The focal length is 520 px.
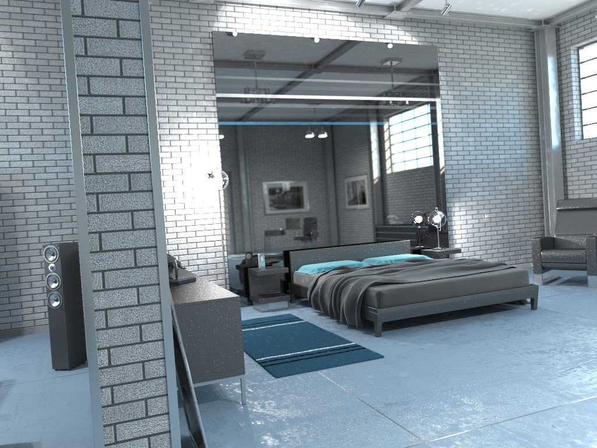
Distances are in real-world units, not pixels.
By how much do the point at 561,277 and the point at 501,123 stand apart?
2.66 meters

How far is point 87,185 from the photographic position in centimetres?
190

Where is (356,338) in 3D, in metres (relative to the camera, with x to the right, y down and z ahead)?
(0.53, 1.03, 4.69)

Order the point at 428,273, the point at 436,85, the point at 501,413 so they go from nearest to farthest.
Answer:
the point at 501,413 < the point at 428,273 < the point at 436,85

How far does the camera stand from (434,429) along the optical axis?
8.89 ft

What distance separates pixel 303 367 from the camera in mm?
3896

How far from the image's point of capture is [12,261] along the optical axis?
5779mm

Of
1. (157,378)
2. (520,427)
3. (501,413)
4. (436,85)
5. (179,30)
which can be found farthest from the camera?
(436,85)

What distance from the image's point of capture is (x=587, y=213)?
6986mm

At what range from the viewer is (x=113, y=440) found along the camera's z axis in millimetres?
1932

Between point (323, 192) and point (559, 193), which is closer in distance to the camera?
point (323, 192)

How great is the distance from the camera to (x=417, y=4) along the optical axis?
738cm

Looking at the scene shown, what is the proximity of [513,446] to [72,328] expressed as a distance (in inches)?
136

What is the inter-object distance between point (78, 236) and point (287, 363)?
2481 mm

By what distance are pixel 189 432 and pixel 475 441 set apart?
148cm

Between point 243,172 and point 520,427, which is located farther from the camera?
point 243,172

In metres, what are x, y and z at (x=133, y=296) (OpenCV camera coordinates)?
(-0.63, 0.27, 1.96)

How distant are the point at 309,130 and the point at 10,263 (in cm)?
394

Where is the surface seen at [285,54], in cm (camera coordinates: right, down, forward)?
(-17, -223, 682)

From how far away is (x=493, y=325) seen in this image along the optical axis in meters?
4.83

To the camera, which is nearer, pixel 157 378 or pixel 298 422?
pixel 157 378

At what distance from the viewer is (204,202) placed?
6574mm

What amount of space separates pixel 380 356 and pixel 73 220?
12.9 ft
